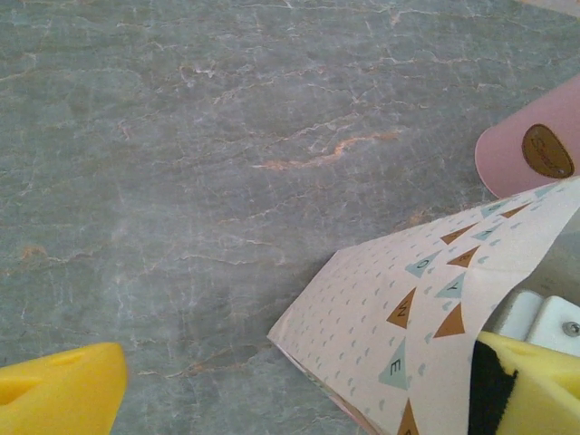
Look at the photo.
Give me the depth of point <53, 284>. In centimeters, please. 31.3 centimeters
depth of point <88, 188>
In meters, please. 0.337 meters
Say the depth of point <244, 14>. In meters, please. 0.412 meters
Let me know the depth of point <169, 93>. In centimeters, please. 37.3 centimeters
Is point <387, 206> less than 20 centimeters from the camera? No
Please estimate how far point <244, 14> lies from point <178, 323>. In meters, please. 0.348 meters
